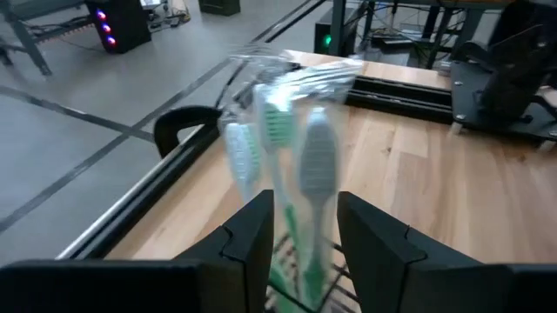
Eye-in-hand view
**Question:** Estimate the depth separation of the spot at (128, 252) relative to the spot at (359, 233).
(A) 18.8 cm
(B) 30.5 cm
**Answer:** A

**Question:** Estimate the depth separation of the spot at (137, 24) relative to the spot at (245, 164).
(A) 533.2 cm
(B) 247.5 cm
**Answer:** B

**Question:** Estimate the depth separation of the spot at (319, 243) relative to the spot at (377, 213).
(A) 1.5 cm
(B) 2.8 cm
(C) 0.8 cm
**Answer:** B

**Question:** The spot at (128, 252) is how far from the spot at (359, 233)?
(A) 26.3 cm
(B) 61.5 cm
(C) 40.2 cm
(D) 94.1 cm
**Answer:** A

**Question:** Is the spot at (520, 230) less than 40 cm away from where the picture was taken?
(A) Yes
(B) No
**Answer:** A

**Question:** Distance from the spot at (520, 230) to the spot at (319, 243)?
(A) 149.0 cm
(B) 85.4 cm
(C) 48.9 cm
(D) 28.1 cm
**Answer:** D

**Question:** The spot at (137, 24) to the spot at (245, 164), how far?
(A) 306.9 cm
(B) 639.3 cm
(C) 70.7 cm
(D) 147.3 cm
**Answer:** A

